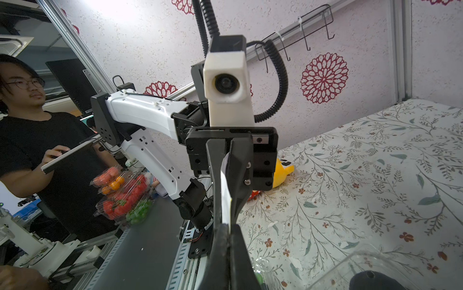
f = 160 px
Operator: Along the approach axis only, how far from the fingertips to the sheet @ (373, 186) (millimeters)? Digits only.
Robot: 235
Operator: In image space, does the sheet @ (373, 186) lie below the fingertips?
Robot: no
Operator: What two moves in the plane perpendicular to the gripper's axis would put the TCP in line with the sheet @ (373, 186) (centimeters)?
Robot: right by 33.5, down by 16.8
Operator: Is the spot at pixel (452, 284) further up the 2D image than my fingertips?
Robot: no
